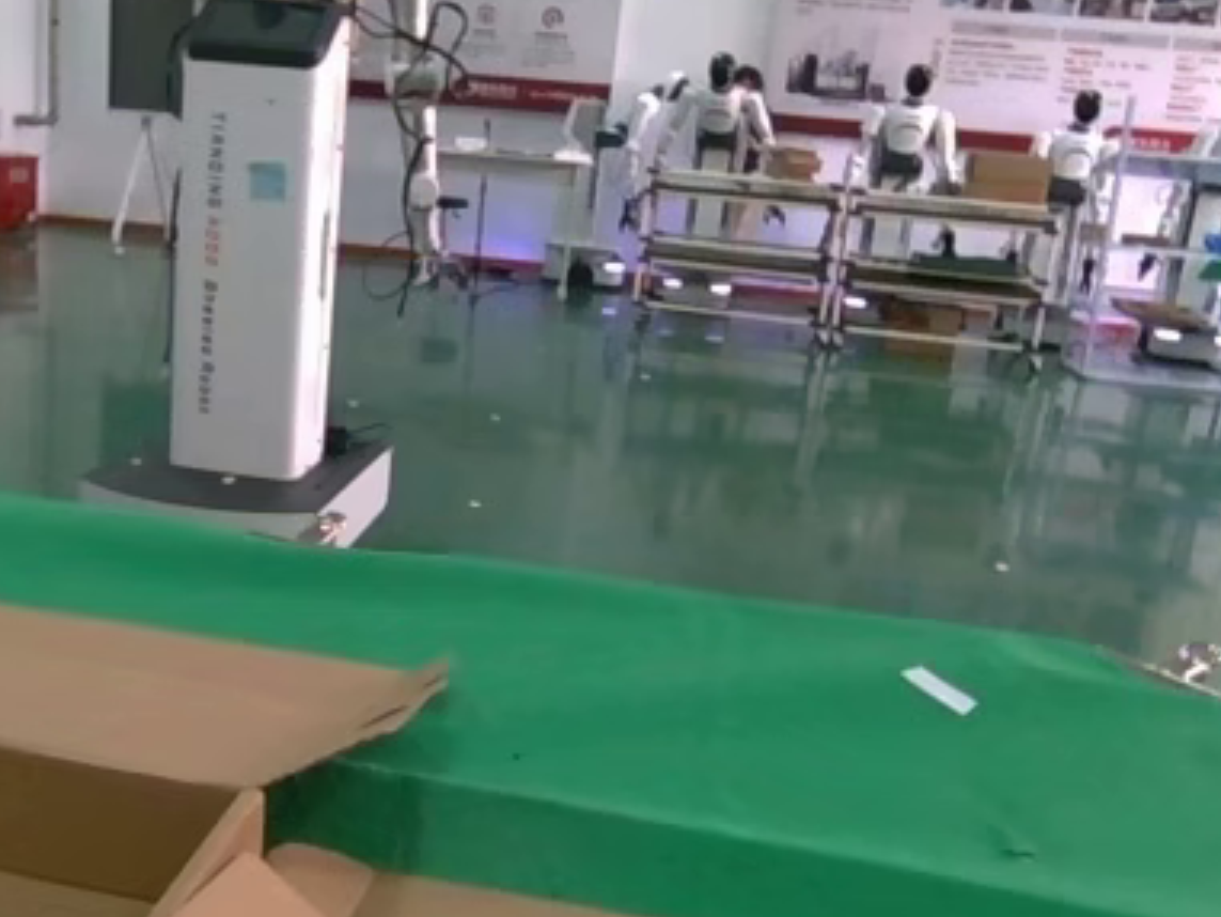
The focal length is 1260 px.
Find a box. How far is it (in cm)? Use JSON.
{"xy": [1001, 177], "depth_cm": 578.4}
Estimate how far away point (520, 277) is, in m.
6.538
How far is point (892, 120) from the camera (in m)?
5.828
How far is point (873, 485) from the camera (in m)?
3.890
